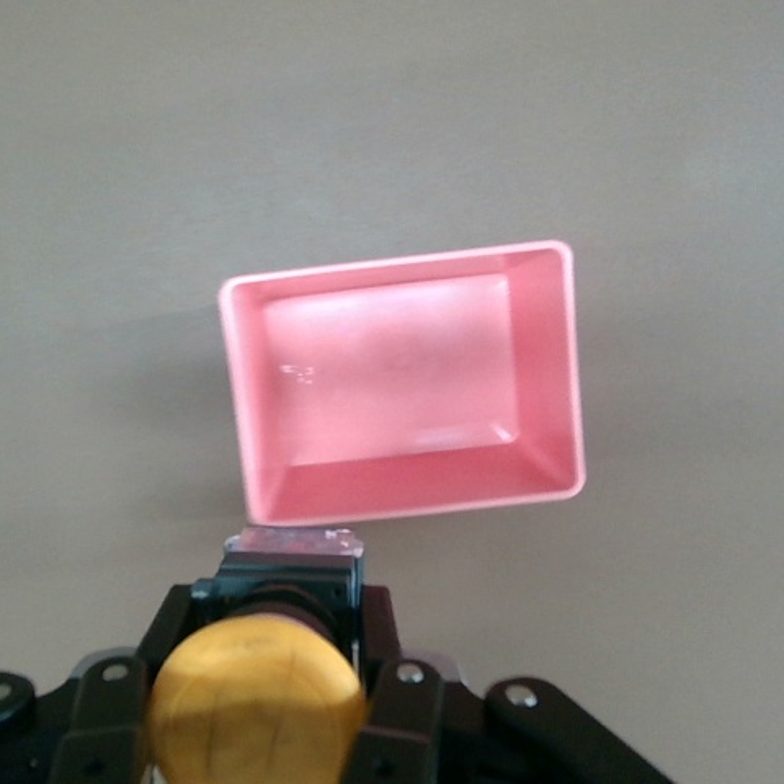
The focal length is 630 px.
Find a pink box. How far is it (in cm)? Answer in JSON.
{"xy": [404, 384], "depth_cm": 33.8}
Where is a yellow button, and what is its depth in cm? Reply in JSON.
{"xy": [260, 693], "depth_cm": 10.7}
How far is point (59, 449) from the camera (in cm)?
34.9
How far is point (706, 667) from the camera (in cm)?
35.8
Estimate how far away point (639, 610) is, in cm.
35.4
